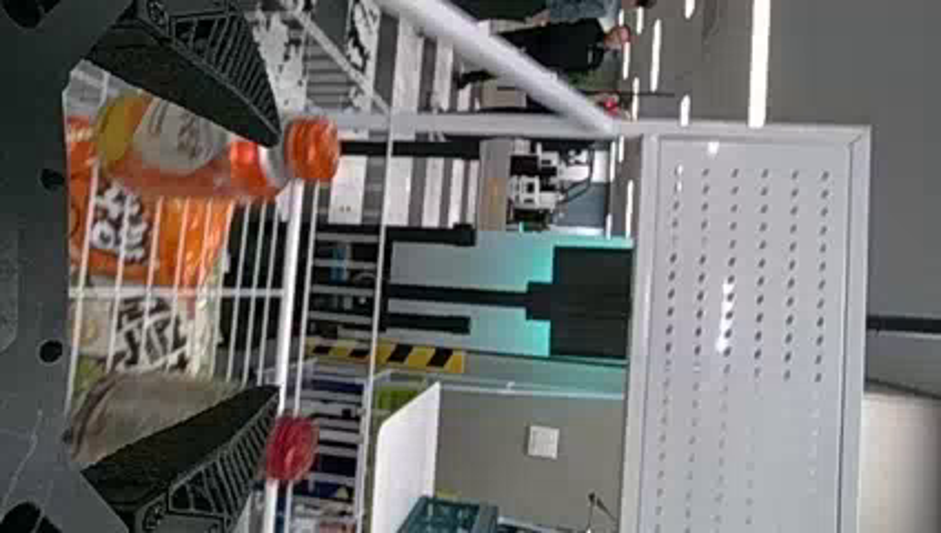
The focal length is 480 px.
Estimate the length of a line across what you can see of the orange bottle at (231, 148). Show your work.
Real span ≈ 14.3 cm
Edges: (98, 145), (337, 151)
Span in the image = sqrt((337 - 98)^2 + (151 - 145)^2) = 239 px
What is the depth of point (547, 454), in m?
2.042
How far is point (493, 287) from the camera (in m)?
2.166
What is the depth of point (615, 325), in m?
1.386
